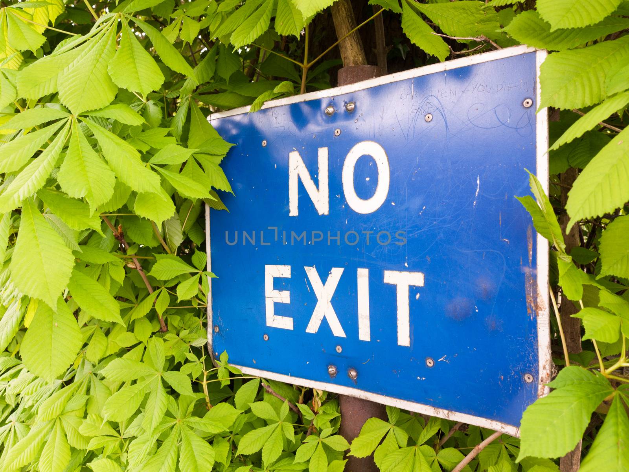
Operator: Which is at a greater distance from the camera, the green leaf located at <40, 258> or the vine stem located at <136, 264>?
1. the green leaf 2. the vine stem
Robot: 2
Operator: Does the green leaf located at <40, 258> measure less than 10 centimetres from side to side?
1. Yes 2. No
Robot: 1
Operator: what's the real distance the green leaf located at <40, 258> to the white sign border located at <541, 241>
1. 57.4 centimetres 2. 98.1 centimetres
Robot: 1
